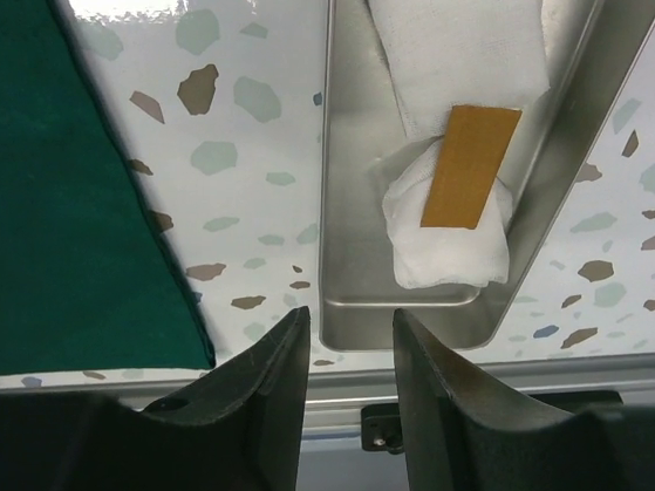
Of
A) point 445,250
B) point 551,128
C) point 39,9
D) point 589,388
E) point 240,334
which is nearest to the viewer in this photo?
point 39,9

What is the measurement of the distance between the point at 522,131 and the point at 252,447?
0.511 feet

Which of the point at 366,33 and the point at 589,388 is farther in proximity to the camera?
the point at 589,388

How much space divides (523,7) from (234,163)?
0.113m

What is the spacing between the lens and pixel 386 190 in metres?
0.194

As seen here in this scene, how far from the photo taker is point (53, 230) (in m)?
0.205

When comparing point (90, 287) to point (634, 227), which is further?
point (90, 287)

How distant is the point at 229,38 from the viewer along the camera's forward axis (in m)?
0.150

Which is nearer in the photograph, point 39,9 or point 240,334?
point 39,9

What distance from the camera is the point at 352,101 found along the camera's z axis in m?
0.165

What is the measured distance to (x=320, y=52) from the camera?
15.3cm

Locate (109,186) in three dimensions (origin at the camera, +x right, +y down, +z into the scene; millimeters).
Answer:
(-86, -23, 188)

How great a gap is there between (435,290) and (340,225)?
69 millimetres

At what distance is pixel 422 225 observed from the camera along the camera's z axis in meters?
0.199

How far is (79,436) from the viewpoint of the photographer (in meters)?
0.033

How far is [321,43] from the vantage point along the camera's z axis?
151 mm

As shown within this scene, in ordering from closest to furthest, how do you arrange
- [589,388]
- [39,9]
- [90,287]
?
[39,9] < [90,287] < [589,388]

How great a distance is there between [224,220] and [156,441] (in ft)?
0.551

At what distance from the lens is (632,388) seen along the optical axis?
0.331 meters

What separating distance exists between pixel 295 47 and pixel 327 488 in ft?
1.493

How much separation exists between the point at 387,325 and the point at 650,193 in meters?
0.139

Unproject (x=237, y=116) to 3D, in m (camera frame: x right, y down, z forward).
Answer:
(-0.032, -0.046, 0.170)

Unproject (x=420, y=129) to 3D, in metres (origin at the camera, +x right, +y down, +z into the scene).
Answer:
(0.034, -0.042, 0.168)
